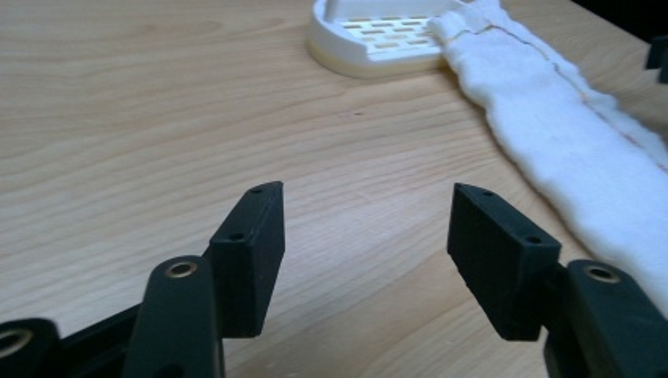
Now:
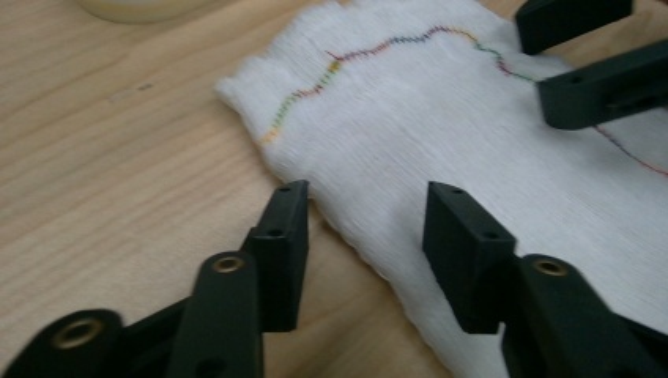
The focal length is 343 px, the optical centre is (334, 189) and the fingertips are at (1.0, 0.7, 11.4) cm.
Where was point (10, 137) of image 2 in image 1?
[281, 121]
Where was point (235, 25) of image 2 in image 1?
[408, 92]
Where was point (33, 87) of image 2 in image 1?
[291, 97]
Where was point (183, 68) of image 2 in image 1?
[380, 109]
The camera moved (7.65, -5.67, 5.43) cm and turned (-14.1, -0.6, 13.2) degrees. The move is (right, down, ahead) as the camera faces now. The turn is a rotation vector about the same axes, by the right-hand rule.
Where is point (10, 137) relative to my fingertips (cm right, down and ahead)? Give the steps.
In image 1: (281, 121)
Lens distortion: small
Without the rotation = (281, 121) rotated by (14.1, 0.6, -13.2) degrees = (255, 43)
Disparity in x = 255 − 10 = 245 px
Pixels from centre = 255 − 334 = -79 px
Depth = (focal length × move right − pixels from centre × move ahead) ÷ disparity = (343 × 7.65 − (-79) × 5.43) ÷ 245 = (2623.95 − (-428.97)) ÷ 245 = 3052.92 ÷ 245 = 12.5 cm
Right of the camera = (x − centre x) × depth ÷ focal length = (10 − 334) × 12.5 ÷ 343 = -11.8 cm
Down from the camera = (y − centre y) × depth ÷ focal length = (137 − 189) × 12.5 ÷ 343 = -1.9 cm
From the fingertips = (right, down, depth) − fingertips = (-11.8, -1.9, 12.5) − (1.0, 0.7, 11.4) = (-12.8, -2.6, 1.1) cm
Would the fingertips close on that exact spot? no
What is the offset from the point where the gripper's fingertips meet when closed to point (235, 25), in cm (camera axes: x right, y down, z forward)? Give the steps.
In image 1: (408, 92)
Lens distortion: small
Without the rotation = (408, 92) rotated by (14.1, 0.6, -13.2) degrees = (383, -25)
Disparity in x = 383 − 235 = 148 px
Pixels from centre = 383 − 334 = 49 px
Depth = (focal length × move right − pixels from centre × move ahead) ÷ disparity = (343 × 7.65 − 49 × 5.43) ÷ 148 = (2623.95 − 266.07) ÷ 148 = 2357.88 ÷ 148 = 15.9 cm
Right of the camera = (x − centre x) × depth ÷ focal length = (235 − 334) × 15.9 ÷ 343 = -4.6 cm
Down from the camera = (y − centre y) × depth ÷ focal length = (25 − 189) × 15.9 ÷ 343 = -7.6 cm
From the fingertips = (right, down, depth) − fingertips = (-4.6, -7.6, 15.9) − (1.0, 0.7, 11.4) = (-5.6, -8.3, 4.5) cm
Would the fingertips close on that exact spot? no
